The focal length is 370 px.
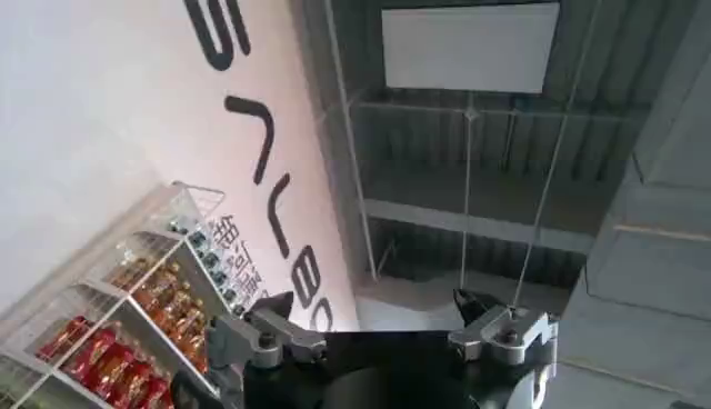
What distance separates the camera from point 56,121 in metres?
0.756

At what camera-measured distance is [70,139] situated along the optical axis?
788 millimetres

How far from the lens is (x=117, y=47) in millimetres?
865

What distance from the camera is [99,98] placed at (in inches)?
32.98

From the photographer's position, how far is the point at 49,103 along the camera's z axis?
0.742m

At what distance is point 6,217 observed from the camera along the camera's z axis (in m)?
0.691

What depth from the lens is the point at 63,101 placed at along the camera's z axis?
767 mm
